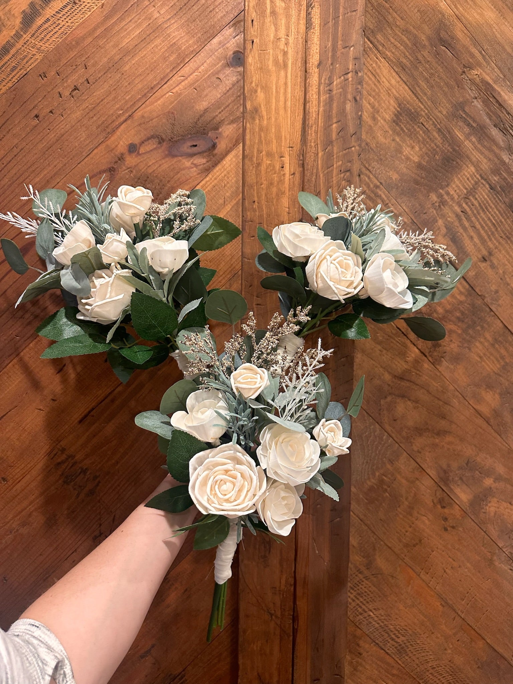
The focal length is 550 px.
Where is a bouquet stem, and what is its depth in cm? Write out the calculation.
Location: (217, 609)
Endpoints: (209, 641), (226, 580)
Apparent size = sqrt((226 - 209)^2 + (641 - 580)^2) = 63 px
Real size: about 7.4 cm
Depth = focal length * real size / apparent size = 550 * 7.4 / 63 = 64.6 cm
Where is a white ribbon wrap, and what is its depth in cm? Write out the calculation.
Location: (225, 557)
Endpoints: (218, 583), (233, 524)
Apparent size = sqrt((233 - 218)^2 + (583 - 524)^2) = 61 px
Real size: about 6.6 cm
Depth = focal length * real size / apparent size = 550 * 6.6 / 61 = 59.5 cm
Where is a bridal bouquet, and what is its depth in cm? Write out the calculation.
Location: (247, 436)
Endpoints: (209, 638), (289, 312)
Apparent size = sqrt((289 - 209)^2 + (638 - 312)^2) = 336 px
Real size: about 32.4 cm
Depth = focal length * real size / apparent size = 550 * 32.4 / 336 = 53.0 cm
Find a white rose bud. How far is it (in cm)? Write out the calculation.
Location: (225, 481)
Endpoints: (189, 465), (260, 495)
Apparent size = sqrt((260 - 189)^2 + (495 - 465)^2) = 77 px
Real size: about 7.0 cm
Depth = focal length * real size / apparent size = 550 * 7.0 / 77 = 50.0 cm
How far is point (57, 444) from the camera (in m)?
0.747
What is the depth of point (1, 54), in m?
0.703
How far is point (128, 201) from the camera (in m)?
0.572
